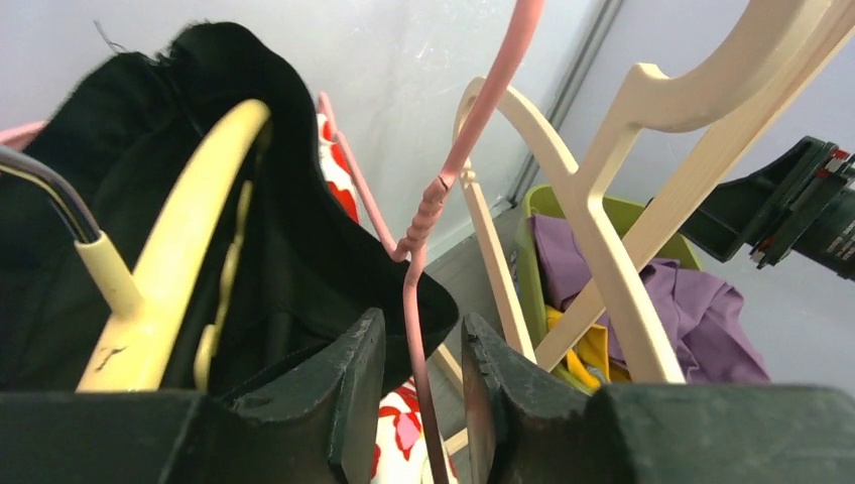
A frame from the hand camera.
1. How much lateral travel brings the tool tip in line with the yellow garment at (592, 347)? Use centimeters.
Close to 18.7 cm to the right.
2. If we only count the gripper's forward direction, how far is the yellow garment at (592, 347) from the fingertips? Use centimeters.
About 14.2 cm, forward only.
